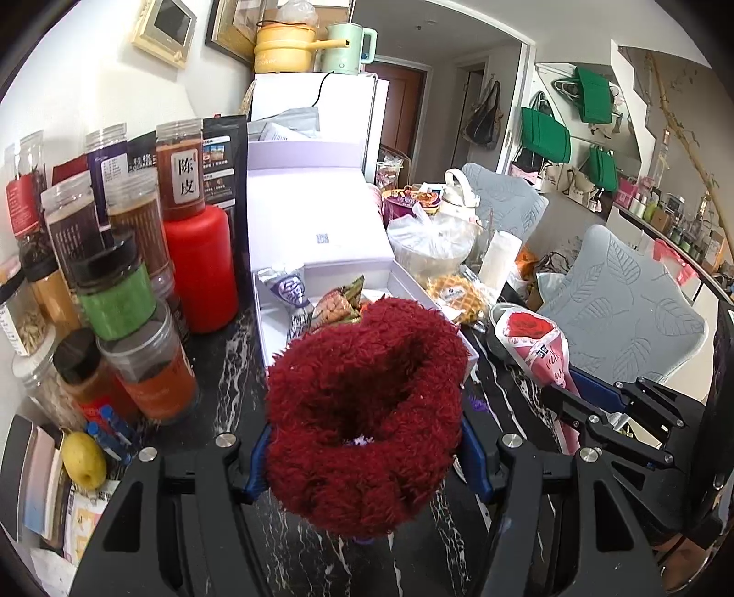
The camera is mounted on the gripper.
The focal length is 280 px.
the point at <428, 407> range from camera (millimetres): 84
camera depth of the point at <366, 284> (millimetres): 448
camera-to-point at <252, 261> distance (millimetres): 365
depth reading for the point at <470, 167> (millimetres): 882
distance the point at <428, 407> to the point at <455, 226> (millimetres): 428
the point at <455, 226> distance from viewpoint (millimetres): 451
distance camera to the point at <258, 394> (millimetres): 282
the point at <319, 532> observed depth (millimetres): 179
